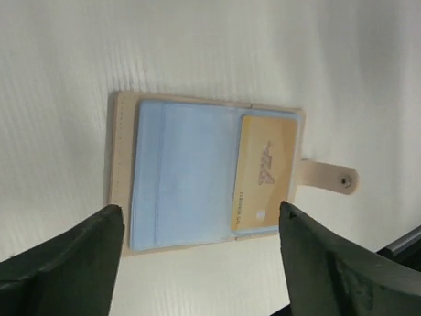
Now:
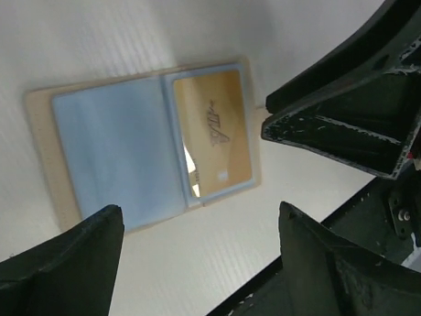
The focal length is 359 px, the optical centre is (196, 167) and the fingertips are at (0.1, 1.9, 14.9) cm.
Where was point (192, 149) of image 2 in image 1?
[242, 183]
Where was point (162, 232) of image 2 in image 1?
[194, 257]
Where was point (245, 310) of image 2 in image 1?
out of view
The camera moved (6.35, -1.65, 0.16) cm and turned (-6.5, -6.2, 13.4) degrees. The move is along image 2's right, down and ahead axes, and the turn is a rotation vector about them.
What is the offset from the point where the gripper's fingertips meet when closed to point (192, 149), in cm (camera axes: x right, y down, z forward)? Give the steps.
Same point in image 1: (242, 183)
Lens distortion: small
With the camera's turn undone = (242, 183) rotated by (6.5, 6.2, -13.4) degrees = (280, 126)
Shift in x = 280 − 192 = 88 px
Pixels from centre = 280 − 196 = 84 px
Depth = (focal length × move right − pixels from centre × move ahead) ÷ shift = (359 × 6.35 − 84 × 0.16) ÷ 88 = (2279.65 − 13.44) ÷ 88 = 2266.21 ÷ 88 = 25.8 cm
Right of the camera = (x − centre x) × depth ÷ focal length = (192 − 196) × 25.8 ÷ 359 = -0.3 cm
Down from the camera = (y − centre y) × depth ÷ focal length = (149 − 167) × 25.8 ÷ 359 = -1.3 cm
Offset = (right, down, depth) − fingertips = (-0.3, -1.3, 25.8) − (0.1, 1.9, 14.9) = (-0.4, -3.2, 10.9) cm
Would the fingertips close on that exact spot? no
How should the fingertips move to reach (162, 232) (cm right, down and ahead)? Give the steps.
Same point in image 1: (194, 257)
Lens distortion: small
With the camera's turn undone = (194, 257) rotated by (6.5, 6.2, -13.4) degrees = (248, 209)
Shift in x = 248 − 162 = 86 px
Pixels from centre = 248 − 196 = 52 px
Depth = (focal length × move right − pixels from centre × move ahead) ÷ shift = (359 × 6.35 − 52 × 0.16) ÷ 86 = (2279.65 − 8.32) ÷ 86 = 2271.33 ÷ 86 = 26.4 cm
Right of the camera = (x − centre x) × depth ÷ focal length = (162 − 196) × 26.4 ÷ 359 = -2.5 cm
Down from the camera = (y − centre y) × depth ÷ focal length = (232 − 167) × 26.4 ÷ 359 = 4.8 cm
Offset = (right, down, depth) − fingertips = (-2.5, 4.8, 26.4) − (0.1, 1.9, 14.9) = (-2.6, 2.9, 11.5) cm
Would the fingertips close on that exact spot? no
